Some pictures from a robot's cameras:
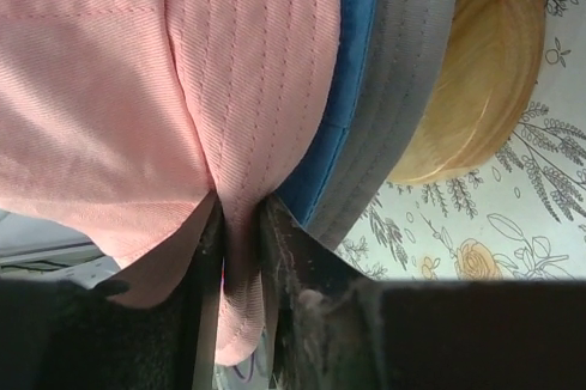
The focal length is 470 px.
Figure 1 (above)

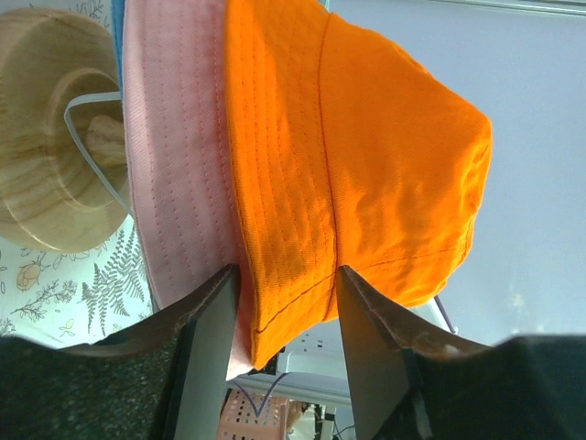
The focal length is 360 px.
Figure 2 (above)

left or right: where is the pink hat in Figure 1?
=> left
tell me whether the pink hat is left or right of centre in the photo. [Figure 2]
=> left
